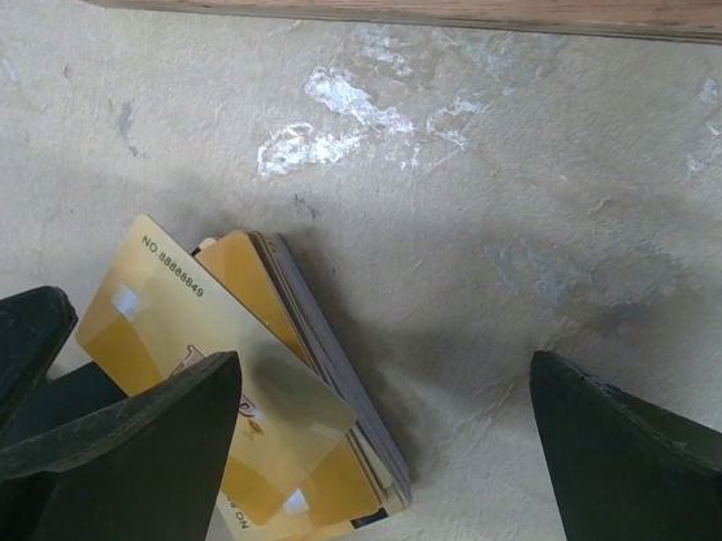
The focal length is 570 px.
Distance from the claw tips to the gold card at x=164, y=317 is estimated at 6.8 centimetres.
